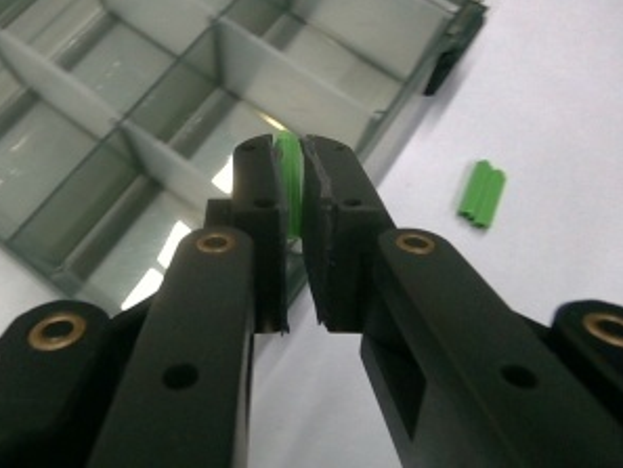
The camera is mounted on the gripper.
How much jaw opening does the ribbed green block at x=481, y=192 require? Roughly 14 millimeters
What depth would a depth sensor at the camera report for the ribbed green block at x=481, y=192? Roughly 175 millimeters
